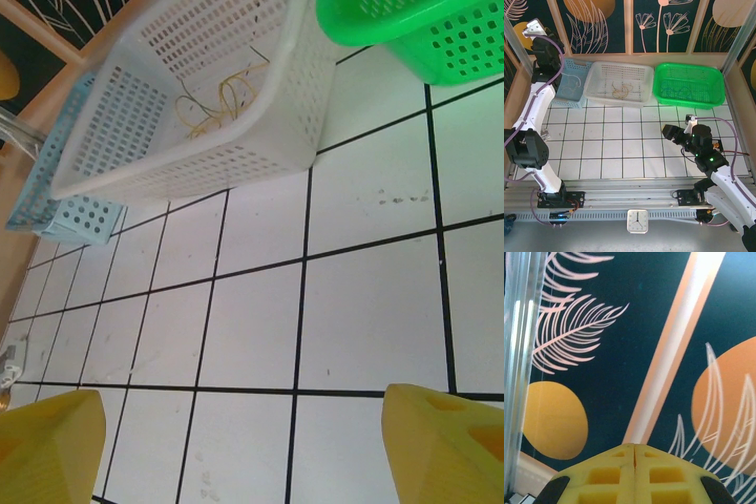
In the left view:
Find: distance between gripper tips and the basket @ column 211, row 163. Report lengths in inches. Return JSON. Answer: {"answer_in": 11}
